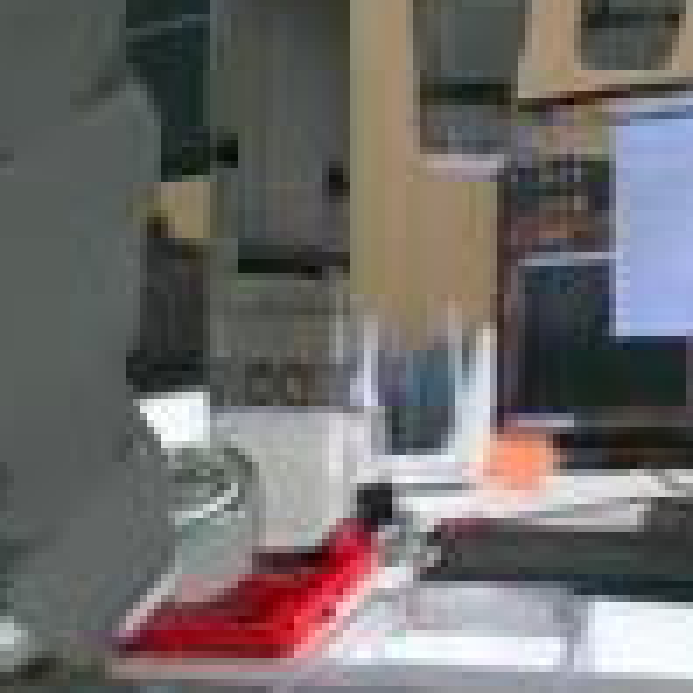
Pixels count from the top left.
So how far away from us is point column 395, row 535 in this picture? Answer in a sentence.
From the lens, point column 395, row 535 is about 109.9cm away.
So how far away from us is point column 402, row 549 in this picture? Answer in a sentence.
From the lens, point column 402, row 549 is about 106.4cm away.
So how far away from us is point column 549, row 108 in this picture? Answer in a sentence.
From the lens, point column 549, row 108 is about 114.9cm away.
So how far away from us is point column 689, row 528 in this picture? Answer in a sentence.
From the lens, point column 689, row 528 is about 101.4cm away.
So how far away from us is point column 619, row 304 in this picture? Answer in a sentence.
From the lens, point column 619, row 304 is about 108.9cm away.
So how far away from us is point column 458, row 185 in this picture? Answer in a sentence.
From the lens, point column 458, row 185 is about 277.2cm away.
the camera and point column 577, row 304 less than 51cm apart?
nope
